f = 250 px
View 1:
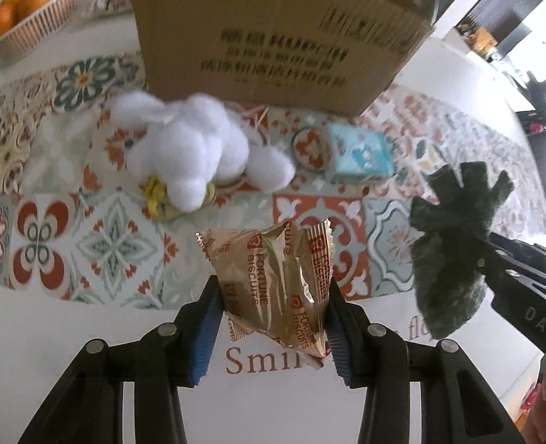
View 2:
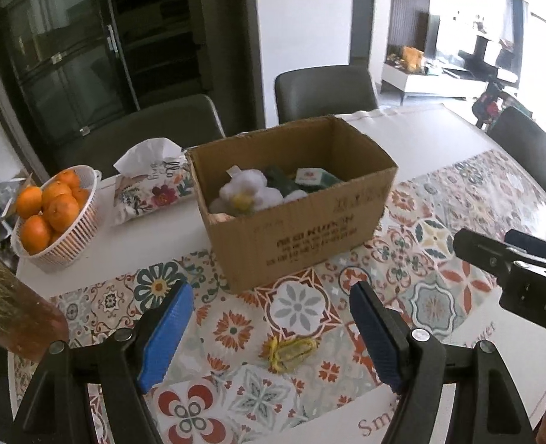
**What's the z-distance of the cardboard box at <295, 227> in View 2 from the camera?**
27.1 cm or so.

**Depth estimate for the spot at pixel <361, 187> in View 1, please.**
24.8 cm or so.

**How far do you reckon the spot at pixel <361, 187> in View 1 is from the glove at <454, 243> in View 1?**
Straight line: 13.3 cm.

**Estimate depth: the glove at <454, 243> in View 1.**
Roughly 12.6 cm.

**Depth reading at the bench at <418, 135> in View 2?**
Looks like 59.6 cm.

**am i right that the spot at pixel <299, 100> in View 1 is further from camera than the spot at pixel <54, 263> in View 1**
yes

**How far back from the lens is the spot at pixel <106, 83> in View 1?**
Around 21.5 cm.

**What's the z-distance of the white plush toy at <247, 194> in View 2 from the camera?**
33.3 cm or so.

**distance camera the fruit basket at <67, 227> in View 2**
It's 33.8 cm away.

